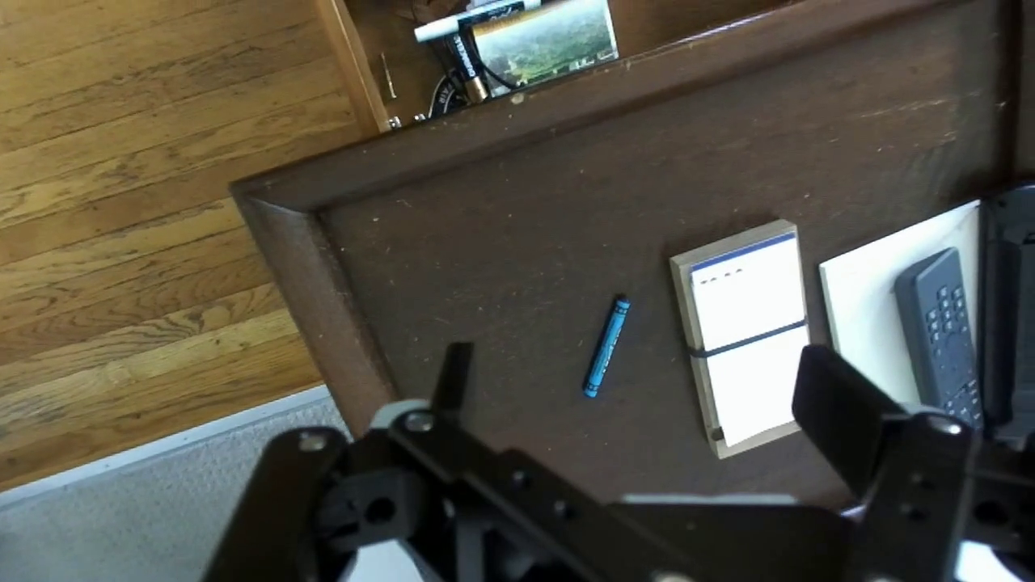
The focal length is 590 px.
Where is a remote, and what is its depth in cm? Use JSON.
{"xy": [938, 323], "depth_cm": 41.5}
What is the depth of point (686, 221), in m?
0.39
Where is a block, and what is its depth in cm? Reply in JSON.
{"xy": [690, 319], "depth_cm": 39.5}
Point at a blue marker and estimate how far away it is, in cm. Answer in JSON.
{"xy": [606, 347], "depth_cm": 40.6}
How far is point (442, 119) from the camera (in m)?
0.32
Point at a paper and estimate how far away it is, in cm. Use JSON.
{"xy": [752, 303], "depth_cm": 39.2}
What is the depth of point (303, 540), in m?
0.09
